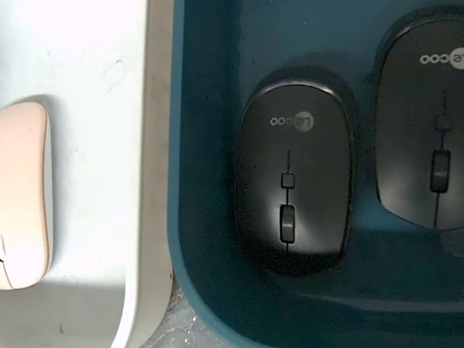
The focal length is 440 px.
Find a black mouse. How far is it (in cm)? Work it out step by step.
Pixel: (443, 131)
Opposite edges: (438, 229), (452, 7)
Size in the image = √((452 - 438)² + (229 - 7)²) = 222 px
Physical size ≈ 9.3 cm
Depth = focal length × physical size / size in the image = 440 × 9.3 / 222 = 18.4 cm
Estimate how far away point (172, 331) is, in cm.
24.4
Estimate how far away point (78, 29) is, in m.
0.297
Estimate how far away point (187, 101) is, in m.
0.197
